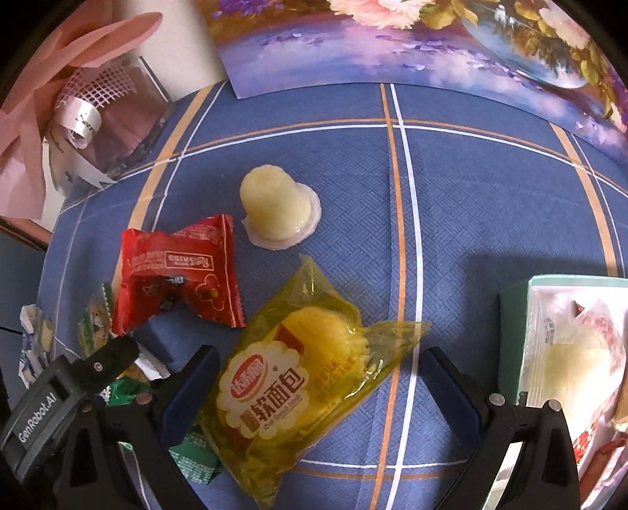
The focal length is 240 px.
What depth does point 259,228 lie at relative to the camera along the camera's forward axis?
0.431 feet

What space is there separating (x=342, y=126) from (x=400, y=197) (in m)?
0.08

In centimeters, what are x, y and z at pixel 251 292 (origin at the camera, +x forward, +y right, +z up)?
(13.4, -3.8, -0.9)

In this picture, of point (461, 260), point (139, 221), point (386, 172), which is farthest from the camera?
point (139, 221)

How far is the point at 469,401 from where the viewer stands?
62mm

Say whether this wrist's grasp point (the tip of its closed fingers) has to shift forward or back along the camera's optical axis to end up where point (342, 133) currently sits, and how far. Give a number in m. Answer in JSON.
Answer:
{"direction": "forward", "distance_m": 0.026}

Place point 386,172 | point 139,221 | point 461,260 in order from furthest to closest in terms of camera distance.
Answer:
point 139,221, point 386,172, point 461,260

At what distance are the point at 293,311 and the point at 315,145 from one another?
12.5cm

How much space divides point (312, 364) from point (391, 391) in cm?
5.3

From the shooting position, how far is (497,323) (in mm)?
103

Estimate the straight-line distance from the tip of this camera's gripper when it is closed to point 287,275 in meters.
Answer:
0.04

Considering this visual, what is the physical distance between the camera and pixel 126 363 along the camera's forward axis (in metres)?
0.10

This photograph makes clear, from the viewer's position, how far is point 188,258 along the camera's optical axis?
0.11 metres

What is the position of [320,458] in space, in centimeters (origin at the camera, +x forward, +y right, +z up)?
(10.2, 0.2, -9.8)

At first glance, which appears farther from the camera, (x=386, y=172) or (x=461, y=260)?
(x=386, y=172)

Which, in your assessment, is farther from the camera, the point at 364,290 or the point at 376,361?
the point at 364,290

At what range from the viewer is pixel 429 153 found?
0.451 feet

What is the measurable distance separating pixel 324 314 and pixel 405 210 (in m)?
0.08

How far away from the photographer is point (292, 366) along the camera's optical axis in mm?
83

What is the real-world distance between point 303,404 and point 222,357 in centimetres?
7.0

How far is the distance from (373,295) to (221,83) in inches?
12.75

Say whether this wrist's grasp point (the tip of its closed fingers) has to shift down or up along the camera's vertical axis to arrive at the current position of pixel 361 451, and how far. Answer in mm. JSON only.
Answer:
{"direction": "down", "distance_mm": 55}

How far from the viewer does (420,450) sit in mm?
94

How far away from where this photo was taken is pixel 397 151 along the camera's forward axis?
142 mm

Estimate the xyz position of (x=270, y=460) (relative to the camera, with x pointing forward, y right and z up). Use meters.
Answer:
(0.075, -0.019, -0.075)

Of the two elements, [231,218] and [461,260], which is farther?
[231,218]

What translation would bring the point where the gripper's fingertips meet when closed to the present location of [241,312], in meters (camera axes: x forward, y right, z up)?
(0.001, -0.044, 0.016)
